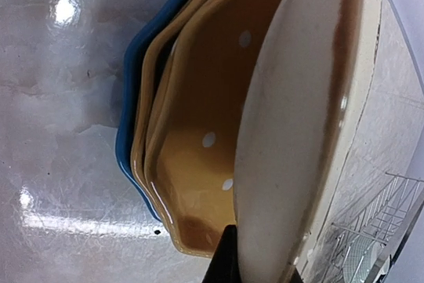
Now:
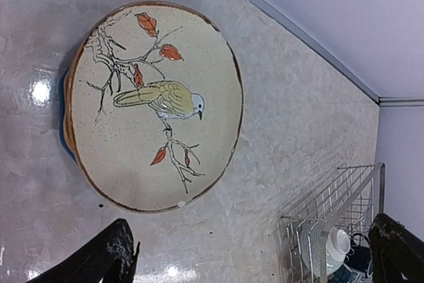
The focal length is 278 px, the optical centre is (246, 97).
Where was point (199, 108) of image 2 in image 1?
hidden
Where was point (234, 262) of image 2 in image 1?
hidden
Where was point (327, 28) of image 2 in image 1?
out of view
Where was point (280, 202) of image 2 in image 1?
[336, 209]
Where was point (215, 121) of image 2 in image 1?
hidden
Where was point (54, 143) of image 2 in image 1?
[96, 147]
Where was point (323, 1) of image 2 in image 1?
out of view
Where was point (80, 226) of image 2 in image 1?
[122, 258]
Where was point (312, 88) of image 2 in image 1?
[396, 87]
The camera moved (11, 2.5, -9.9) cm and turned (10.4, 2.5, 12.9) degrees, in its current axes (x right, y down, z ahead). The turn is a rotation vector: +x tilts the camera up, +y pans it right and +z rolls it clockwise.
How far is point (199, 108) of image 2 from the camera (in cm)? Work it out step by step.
Same point in image 1: hidden, so can't triangulate
Depth by eye ≈ 29.4 cm
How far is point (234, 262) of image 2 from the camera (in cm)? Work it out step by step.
Same point in image 1: hidden, so can't triangulate
Depth by eye ≈ 38.9 cm
